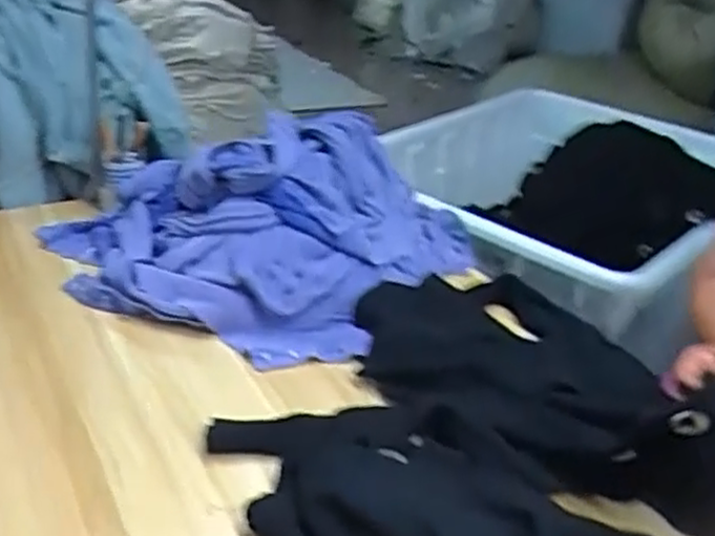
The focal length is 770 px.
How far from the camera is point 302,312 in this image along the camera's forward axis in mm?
1046

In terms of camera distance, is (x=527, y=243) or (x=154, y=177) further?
(x=527, y=243)

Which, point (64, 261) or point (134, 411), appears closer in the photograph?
point (134, 411)

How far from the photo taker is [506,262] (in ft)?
4.890

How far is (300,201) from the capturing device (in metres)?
1.106

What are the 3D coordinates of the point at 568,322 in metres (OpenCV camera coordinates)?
(0.281, 0.073, 1.090)

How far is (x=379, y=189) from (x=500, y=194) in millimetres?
1084

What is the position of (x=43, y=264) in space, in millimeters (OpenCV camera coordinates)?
(-481, -4, 1127)

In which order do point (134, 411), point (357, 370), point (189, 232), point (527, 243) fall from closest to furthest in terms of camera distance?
point (134, 411) < point (357, 370) < point (189, 232) < point (527, 243)

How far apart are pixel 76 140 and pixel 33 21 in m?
0.213

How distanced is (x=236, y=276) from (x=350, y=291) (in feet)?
0.547

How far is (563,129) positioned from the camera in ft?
7.151

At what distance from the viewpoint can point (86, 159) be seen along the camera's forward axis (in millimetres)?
1261

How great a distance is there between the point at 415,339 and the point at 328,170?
33.2 centimetres

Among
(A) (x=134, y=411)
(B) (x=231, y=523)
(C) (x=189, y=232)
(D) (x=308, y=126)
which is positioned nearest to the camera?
(B) (x=231, y=523)

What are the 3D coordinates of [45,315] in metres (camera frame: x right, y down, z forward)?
(-0.432, 0.066, 1.022)

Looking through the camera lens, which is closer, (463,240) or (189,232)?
(189,232)

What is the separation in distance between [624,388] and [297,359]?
1.274 ft

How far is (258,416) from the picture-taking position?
86.7 cm

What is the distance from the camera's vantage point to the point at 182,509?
2.509 ft

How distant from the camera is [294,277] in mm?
1065

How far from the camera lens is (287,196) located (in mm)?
1095

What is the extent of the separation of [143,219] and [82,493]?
0.487 meters
